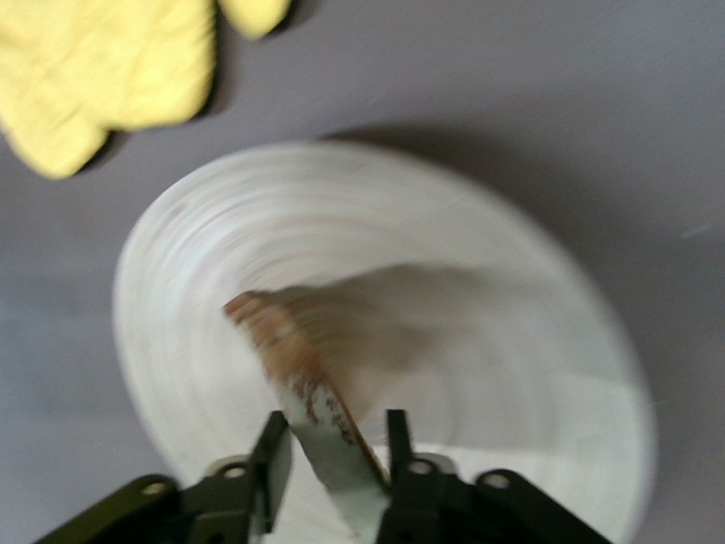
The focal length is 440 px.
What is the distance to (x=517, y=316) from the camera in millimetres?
225

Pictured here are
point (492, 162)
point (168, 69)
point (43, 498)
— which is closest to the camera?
point (492, 162)

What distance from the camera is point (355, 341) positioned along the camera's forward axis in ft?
0.835

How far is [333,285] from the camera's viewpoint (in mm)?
243

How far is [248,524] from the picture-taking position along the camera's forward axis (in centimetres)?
9.0

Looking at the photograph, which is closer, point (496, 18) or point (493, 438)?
point (496, 18)

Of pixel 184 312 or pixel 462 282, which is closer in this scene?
pixel 462 282

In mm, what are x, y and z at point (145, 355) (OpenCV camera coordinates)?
(-148, 55, 294)

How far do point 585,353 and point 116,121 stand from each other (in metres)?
0.287

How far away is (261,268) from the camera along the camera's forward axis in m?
0.244

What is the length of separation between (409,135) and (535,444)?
173 millimetres

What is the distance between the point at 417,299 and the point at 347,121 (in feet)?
0.326

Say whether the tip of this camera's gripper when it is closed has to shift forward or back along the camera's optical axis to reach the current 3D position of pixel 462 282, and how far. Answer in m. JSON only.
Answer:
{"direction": "forward", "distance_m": 0.064}

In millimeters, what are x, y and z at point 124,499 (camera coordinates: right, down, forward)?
(-58, 54, 104)

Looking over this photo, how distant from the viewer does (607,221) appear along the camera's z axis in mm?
193

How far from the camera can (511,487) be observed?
10.5 cm

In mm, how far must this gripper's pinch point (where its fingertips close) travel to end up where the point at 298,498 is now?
176

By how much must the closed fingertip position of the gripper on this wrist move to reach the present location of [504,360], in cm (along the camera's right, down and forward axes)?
(8.6, -1.3, 7.3)

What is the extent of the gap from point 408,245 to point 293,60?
0.109 m

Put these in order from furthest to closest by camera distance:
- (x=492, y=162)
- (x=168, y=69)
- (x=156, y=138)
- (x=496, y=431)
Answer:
(x=156, y=138) → (x=496, y=431) → (x=168, y=69) → (x=492, y=162)

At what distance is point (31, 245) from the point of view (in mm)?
350

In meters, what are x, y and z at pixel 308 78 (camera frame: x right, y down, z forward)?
(-0.028, -0.098, 0.220)

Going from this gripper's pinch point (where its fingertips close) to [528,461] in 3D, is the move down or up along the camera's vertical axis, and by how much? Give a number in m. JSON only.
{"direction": "down", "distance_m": 0.040}

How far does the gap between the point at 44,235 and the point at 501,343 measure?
0.350m

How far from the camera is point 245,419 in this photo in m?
0.297

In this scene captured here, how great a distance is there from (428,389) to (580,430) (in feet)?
0.269

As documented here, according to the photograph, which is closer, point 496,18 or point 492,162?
point 496,18
